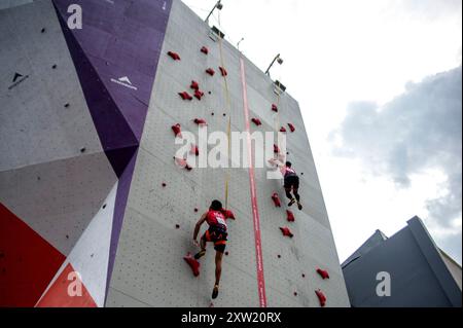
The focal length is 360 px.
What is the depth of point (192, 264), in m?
4.605
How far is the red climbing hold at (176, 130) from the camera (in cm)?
588.3
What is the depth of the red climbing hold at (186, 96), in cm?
662.9
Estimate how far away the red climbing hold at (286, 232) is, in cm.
659.4
